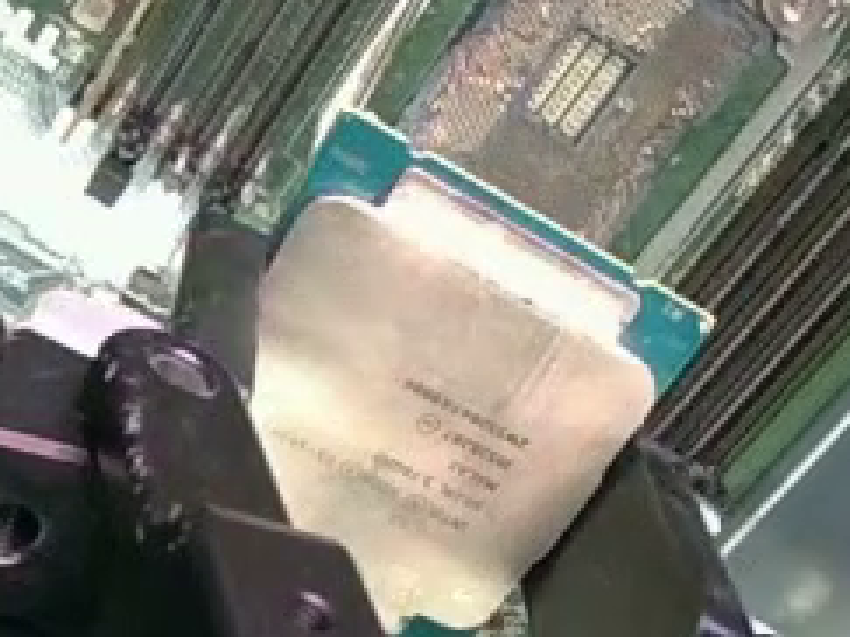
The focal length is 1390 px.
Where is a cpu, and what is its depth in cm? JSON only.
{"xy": [445, 425], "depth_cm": 14.5}
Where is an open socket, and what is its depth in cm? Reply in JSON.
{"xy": [638, 43], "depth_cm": 26.6}
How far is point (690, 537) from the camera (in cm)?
13.6
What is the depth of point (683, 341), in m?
0.143
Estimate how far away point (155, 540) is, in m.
0.092
